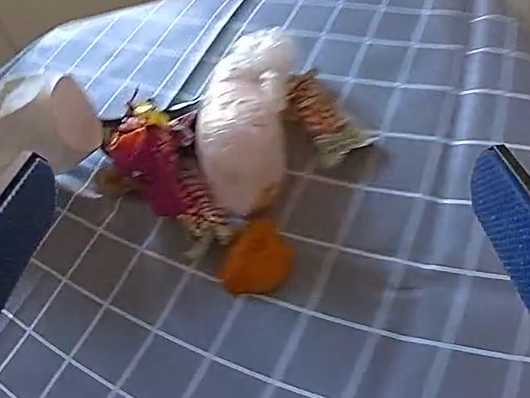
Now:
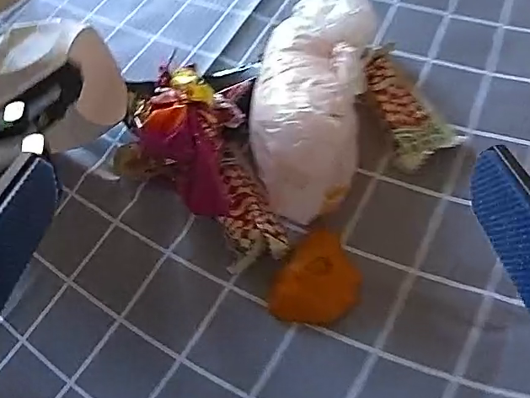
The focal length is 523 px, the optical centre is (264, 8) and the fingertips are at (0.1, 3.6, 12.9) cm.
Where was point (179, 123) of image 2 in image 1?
[140, 143]
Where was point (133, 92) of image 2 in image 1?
[108, 127]
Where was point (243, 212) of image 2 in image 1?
[197, 210]
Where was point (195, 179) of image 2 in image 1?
[157, 187]
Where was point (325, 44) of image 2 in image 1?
[253, 73]
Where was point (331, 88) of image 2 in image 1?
[254, 104]
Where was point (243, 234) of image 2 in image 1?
[196, 226]
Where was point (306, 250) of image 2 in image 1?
[247, 235]
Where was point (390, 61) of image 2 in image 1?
[315, 83]
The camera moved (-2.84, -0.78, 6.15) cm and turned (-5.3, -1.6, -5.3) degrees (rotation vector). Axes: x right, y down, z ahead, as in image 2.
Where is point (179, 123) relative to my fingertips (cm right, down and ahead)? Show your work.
Same point in image 1: (140, 143)
Lens distortion: small
With the camera's turn undone = (140, 143) rotated by (5.3, 1.6, 5.3) degrees = (148, 81)
Parallax in y = 81 - 123 = -42 px
Pixels from centre = 81 - 8 = 73 px
Depth = (focal length · move down - pixels from centre · move ahead) / parallax = (523 · (-0.78) - 73 · 6.15) / (-42) = (-407.94 - 448.95) / (-42) = -856.89 / (-42) = 20.4 cm
Right of the camera = (x - centre x) · depth / focal length = (179 - 264) · 20.4 / 523 = -3.3 cm
Down from the camera = (y - centre y) · depth / focal length = (123 - 8) · 20.4 / 523 = 4.5 cm
Offset = (right, down, depth) - fingertips = (-3.3, 4.5, 20.4) - (0.1, 3.6, 12.9) = (-3.4, 0.9, 7.5) cm
Would the fingertips close on that exact spot? no
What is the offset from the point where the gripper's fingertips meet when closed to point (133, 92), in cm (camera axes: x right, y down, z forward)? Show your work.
Same point in image 1: (108, 127)
Lens distortion: too large to triangulate
Depth by eye ≈ 28.3 cm
Right of the camera ≈ -7.3 cm
Down from the camera ≈ 4.7 cm
Offset = (right, down, depth) - fingertips = (-7.3, 4.7, 28.3) - (0.1, 3.6, 12.9) = (-7.4, 1.1, 15.4) cm
Would the fingertips close on that exact spot? no
